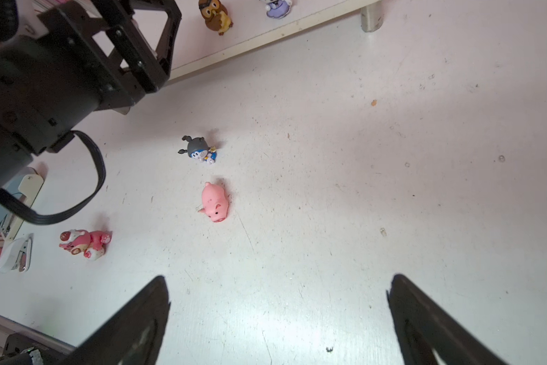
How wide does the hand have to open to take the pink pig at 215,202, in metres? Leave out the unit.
0.035
